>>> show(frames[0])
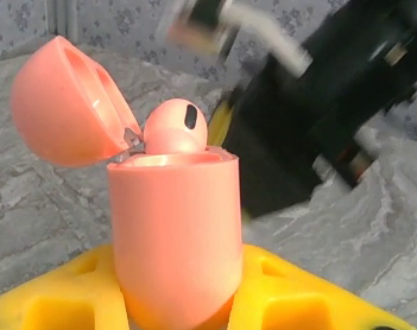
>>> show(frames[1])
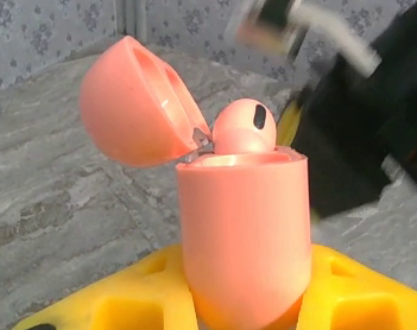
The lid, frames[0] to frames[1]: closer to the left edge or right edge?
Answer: right edge
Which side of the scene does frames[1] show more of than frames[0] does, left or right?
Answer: left
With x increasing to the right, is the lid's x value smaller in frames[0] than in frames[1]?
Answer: yes
